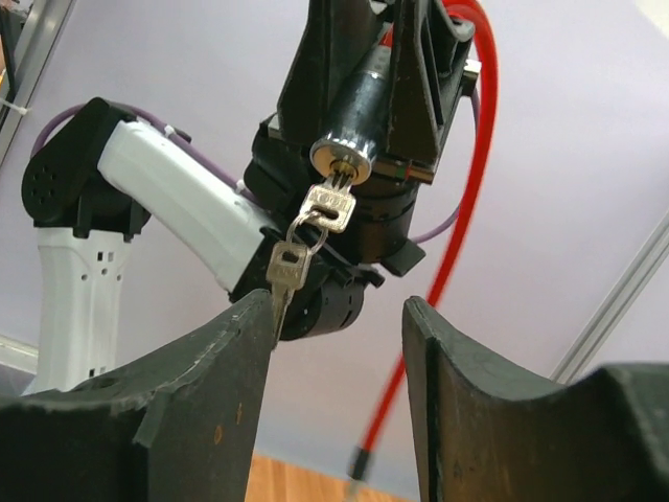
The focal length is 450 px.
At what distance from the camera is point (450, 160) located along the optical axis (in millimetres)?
710

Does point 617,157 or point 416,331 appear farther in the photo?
point 617,157

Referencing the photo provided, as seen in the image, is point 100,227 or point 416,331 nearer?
point 416,331

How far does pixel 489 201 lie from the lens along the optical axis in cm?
74.5

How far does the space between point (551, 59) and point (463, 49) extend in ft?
1.942

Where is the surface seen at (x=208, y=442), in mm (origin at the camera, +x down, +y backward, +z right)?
(37, -87, -24)

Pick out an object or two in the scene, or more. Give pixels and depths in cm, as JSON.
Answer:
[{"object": "silver lock barrel", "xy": [349, 124], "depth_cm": 16.3}, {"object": "key", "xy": [330, 202], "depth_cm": 16.4}]

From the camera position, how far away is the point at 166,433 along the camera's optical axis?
0.068 metres

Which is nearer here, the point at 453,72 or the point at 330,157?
the point at 330,157

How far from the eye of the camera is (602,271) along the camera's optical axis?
82.9cm

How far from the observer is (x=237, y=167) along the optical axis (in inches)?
25.94

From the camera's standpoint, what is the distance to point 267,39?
613 millimetres

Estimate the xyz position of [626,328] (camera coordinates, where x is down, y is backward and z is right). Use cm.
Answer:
(14.7, -82.1, 55.4)

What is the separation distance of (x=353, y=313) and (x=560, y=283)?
2.137ft

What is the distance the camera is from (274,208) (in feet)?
1.028

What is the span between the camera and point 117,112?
0.368 meters

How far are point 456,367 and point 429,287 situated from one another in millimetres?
710

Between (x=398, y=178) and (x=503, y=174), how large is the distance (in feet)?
1.954
